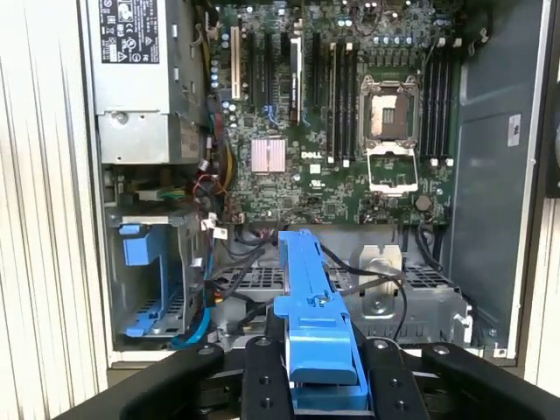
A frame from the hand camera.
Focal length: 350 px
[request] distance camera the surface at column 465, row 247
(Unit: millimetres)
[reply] 445
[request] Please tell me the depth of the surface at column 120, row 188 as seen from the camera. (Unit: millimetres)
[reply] 353
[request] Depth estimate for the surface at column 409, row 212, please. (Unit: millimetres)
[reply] 483
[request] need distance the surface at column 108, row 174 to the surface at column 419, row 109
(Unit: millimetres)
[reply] 387
